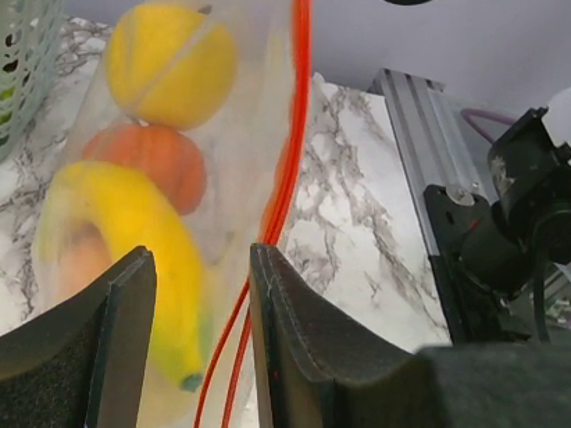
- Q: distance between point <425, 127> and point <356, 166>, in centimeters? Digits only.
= 13.9
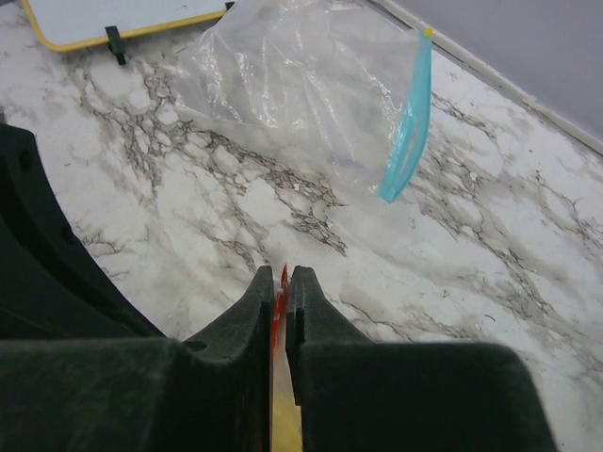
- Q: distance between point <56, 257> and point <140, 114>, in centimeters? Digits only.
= 33.6
